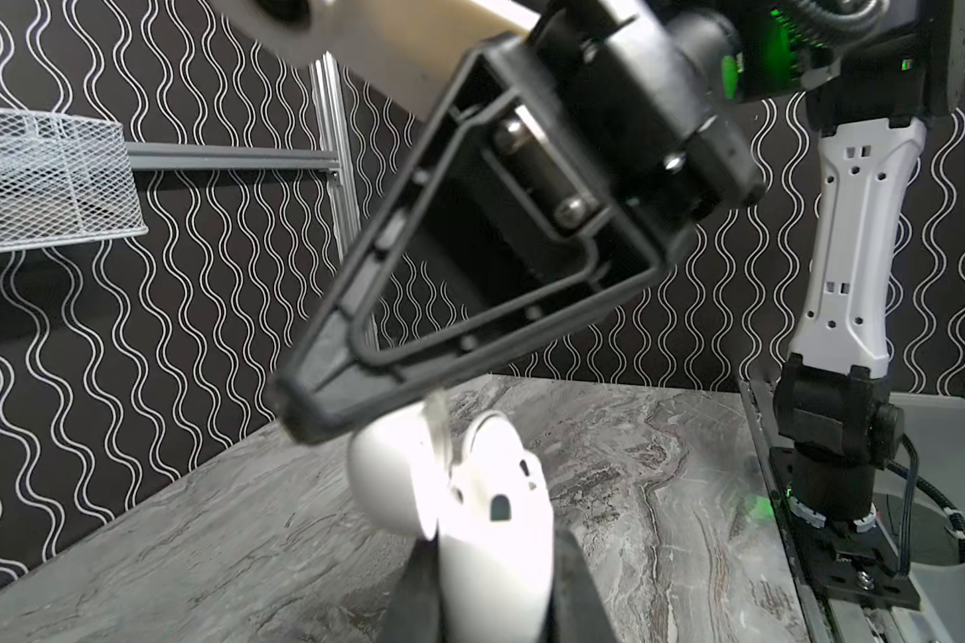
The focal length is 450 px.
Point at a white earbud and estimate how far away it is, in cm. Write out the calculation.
Location: (497, 511)
Opposite edges: (439, 543), (552, 543)
Size in the image = 552 − 439 = 113 px
True size ≈ 1.9 cm
Depth = focal length × true size ÷ size in the image = 450 × 1.9 ÷ 113 = 7.6 cm
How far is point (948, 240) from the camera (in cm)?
58.0
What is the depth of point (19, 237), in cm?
38.1
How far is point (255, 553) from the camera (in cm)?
45.4
